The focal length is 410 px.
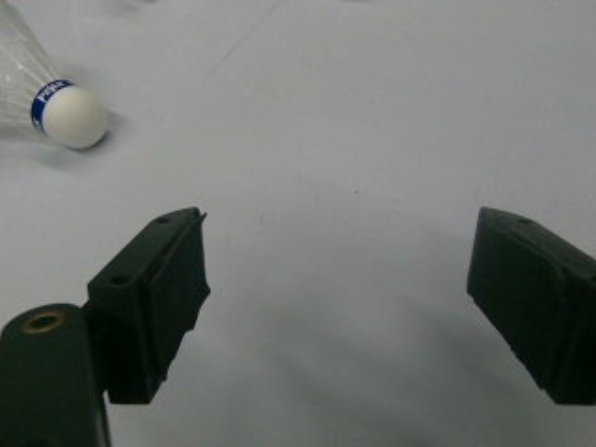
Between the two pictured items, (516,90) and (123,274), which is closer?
(123,274)

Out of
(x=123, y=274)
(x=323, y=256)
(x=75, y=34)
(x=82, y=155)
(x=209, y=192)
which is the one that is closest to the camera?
(x=123, y=274)

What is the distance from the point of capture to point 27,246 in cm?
15.4

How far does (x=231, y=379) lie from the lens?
114 mm

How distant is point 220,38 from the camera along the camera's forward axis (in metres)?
0.221

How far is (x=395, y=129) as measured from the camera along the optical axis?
0.528ft

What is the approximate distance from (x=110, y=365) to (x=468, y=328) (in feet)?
0.299

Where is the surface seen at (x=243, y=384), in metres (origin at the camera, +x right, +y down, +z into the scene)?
(-0.015, 0.045, 0.113)

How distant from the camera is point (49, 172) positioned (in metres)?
0.177

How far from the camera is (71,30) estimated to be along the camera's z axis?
0.252 m

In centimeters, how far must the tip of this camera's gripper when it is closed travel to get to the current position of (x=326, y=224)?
2.8

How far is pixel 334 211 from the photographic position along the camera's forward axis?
0.142 meters

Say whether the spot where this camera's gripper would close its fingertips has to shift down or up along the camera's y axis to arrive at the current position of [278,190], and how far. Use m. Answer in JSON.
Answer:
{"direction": "up", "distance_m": 0.019}

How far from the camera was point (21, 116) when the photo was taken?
0.563ft

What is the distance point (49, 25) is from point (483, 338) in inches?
12.08

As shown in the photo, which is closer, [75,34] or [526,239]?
[526,239]

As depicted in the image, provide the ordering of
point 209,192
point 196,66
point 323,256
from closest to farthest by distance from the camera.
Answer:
1. point 323,256
2. point 209,192
3. point 196,66

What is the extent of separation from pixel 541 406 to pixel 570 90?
12.7cm

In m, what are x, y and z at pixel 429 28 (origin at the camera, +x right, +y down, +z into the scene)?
(0.065, -0.096, 0.197)

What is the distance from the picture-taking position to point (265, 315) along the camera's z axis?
124 mm

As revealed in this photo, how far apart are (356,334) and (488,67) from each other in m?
0.134

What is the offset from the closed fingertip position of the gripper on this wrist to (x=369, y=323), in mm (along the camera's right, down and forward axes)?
(10, 23, 5)

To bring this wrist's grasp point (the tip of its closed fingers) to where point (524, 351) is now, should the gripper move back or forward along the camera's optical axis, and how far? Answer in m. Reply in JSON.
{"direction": "back", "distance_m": 0.035}

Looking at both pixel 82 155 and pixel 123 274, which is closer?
pixel 123 274

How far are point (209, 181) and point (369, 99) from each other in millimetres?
76

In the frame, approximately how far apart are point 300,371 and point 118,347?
59 mm

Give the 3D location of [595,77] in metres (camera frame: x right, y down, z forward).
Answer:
(0.122, -0.060, 0.163)
